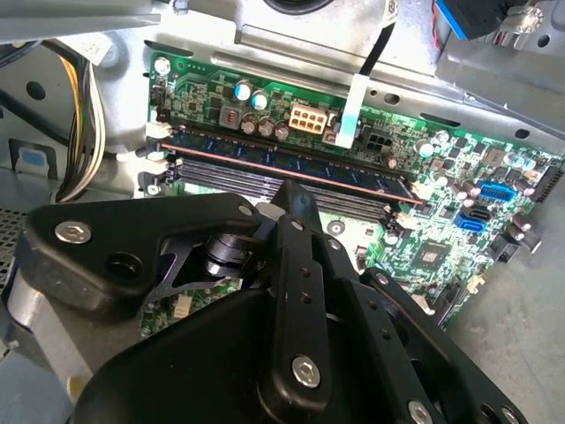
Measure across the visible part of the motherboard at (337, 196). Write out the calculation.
Real size ≈ 23.6 cm
Opposite edges: (158, 147), (535, 250)
Apparent size = √((535 - 158)² + (250 - 147)²) = 391 px
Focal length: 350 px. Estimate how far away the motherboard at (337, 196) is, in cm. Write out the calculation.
Depth = focal length × real size / apparent size = 350 × 23.6 / 391 = 21.1 cm
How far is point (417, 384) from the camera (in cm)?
7.0
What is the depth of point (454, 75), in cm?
17.2
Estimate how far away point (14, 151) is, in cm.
21.1
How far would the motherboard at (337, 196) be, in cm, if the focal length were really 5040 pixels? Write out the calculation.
Depth = focal length × real size / apparent size = 5040 × 23.6 / 391 = 304.2 cm
